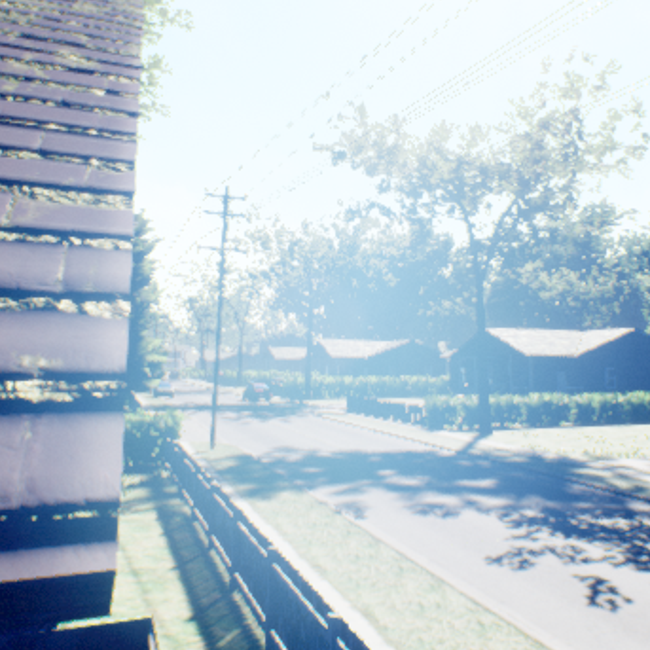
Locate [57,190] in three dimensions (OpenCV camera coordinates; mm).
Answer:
(-981, -509, 2233)

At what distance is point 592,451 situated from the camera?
28.0 m

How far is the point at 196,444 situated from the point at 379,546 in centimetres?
1759

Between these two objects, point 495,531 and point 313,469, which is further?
point 313,469

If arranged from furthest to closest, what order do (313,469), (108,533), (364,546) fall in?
(313,469) → (364,546) → (108,533)

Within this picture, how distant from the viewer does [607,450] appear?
1127 inches

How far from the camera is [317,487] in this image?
2027 centimetres

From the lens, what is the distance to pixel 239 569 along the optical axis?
11343 mm

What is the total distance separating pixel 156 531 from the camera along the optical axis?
1528 cm

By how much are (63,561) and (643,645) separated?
10.3 metres

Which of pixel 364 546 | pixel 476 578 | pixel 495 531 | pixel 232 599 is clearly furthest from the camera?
pixel 495 531

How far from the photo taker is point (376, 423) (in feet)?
130

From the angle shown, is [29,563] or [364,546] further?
[364,546]

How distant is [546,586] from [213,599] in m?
5.78

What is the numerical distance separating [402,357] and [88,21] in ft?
246

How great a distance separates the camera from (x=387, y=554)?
42.9ft

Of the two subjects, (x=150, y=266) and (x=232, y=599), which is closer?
(x=232, y=599)

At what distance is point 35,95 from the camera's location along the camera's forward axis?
3.00 meters

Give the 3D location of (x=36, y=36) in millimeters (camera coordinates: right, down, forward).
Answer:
(-1963, -1975, 3952)

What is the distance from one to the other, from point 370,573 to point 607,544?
18.6 ft

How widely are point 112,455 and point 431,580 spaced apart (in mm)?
11233

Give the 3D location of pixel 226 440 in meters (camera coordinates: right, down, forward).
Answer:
(-4.77, 5.37, 31.78)

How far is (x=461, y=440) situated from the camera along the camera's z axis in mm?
31162
